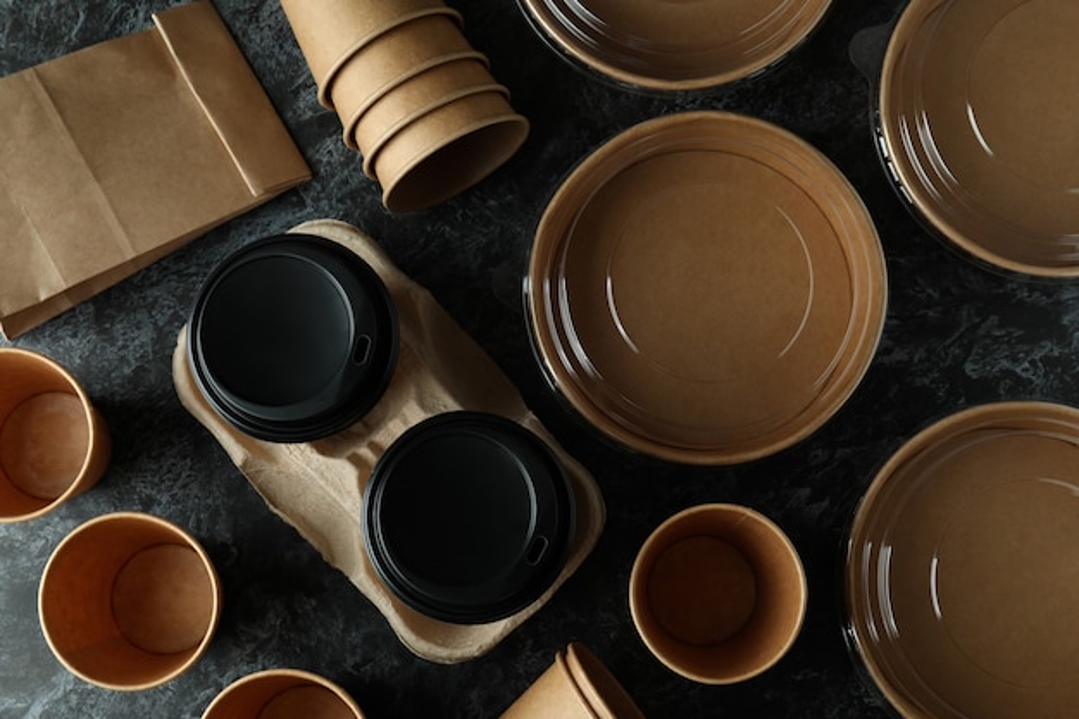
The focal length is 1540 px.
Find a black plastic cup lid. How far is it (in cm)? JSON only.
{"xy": [467, 518], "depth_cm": 65.0}
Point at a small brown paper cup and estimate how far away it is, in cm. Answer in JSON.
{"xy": [128, 600], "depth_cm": 70.5}
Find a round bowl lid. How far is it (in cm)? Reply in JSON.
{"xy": [705, 288], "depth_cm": 67.3}
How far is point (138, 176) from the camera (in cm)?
70.9
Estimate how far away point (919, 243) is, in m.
0.695
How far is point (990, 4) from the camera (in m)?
0.665
